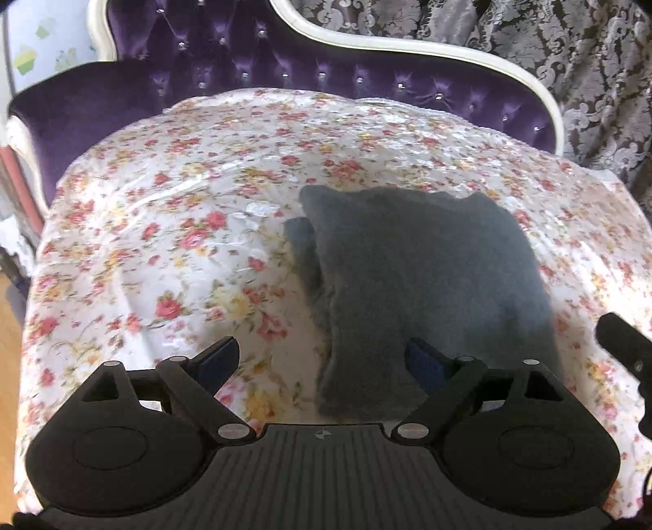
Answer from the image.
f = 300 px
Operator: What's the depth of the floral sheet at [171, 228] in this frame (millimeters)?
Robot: 274 millimeters
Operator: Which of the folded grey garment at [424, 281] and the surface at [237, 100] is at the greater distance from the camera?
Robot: the surface at [237, 100]
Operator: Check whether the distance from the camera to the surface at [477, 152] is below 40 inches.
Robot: yes
